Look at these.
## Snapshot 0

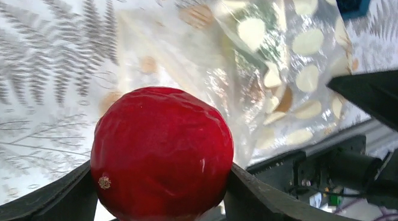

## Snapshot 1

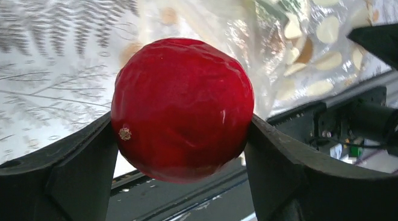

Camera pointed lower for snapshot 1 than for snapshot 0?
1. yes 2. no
1

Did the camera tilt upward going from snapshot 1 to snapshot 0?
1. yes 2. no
1

